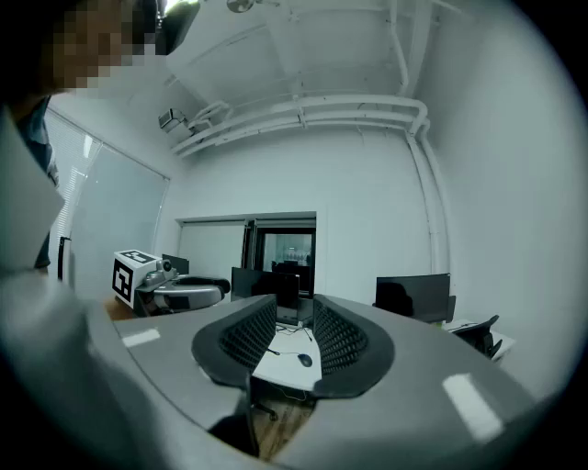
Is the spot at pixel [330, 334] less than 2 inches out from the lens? Nope.
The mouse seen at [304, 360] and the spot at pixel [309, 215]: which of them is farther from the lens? The spot at pixel [309, 215].
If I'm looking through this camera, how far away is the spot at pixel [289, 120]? Roughly 50.8 inches.
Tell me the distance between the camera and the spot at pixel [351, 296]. Roughly 41.9 inches.
